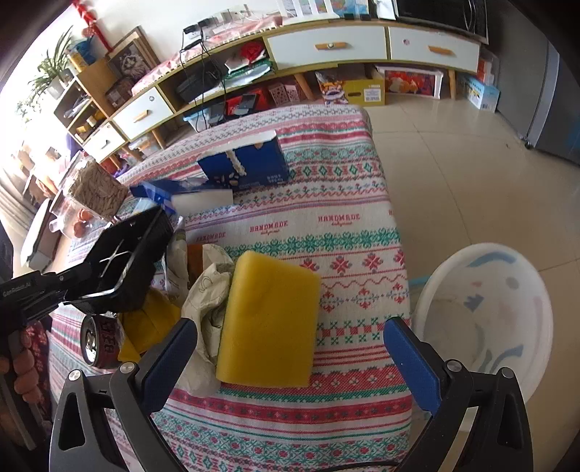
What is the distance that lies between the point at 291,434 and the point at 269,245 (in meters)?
0.170

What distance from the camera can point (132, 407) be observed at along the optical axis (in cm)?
4.2

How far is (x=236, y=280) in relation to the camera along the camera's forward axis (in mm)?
139

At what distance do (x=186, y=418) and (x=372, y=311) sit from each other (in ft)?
0.661

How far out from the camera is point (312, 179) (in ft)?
0.768

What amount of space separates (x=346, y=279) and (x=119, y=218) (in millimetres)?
401

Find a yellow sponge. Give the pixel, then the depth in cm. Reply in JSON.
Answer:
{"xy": [268, 323], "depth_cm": 13.4}

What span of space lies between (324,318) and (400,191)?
0.536m

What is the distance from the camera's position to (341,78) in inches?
29.12

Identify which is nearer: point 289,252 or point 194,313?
point 194,313

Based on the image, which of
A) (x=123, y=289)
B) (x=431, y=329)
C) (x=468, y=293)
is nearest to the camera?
(x=123, y=289)

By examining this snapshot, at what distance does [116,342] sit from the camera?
0.137m

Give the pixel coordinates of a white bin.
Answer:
[486, 309]

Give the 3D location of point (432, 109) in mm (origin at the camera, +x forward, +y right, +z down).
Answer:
(690, 628, -650)

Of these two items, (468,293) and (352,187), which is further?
(468,293)

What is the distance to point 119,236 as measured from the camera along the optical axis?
182mm

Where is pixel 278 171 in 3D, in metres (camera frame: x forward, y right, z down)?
(0.223, -0.014, -0.089)

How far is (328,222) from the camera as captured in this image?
0.687 ft

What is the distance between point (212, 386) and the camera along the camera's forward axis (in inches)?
5.90
